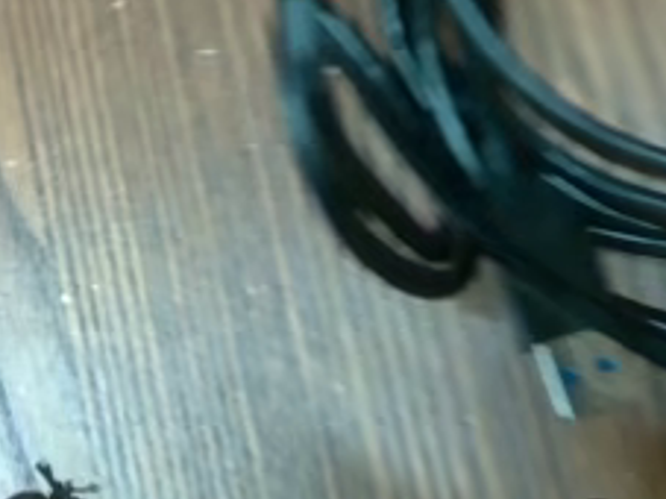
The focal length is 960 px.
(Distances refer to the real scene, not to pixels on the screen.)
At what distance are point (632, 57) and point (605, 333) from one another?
0.05 meters

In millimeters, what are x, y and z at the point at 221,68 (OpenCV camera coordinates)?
(-23, -38, 197)

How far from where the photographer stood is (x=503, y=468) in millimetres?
174

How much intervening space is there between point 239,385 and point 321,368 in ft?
0.06

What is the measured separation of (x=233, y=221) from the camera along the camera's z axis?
0.632ft

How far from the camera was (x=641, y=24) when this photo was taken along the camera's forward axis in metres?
0.17

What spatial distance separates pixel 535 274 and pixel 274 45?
0.07m

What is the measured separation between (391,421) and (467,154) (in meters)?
0.05

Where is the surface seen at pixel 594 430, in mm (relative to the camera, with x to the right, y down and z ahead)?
(46, 32, 171)

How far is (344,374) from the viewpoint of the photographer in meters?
0.18

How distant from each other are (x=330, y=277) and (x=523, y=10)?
0.209 feet

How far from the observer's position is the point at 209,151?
19.6 centimetres

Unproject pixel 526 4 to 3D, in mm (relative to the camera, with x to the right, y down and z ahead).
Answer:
(37, -47, 180)

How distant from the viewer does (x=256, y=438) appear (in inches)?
7.38

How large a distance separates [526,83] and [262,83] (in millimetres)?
55

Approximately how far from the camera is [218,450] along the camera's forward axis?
0.621 ft

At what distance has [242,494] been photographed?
7.36 inches

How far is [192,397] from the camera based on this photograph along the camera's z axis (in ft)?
0.63
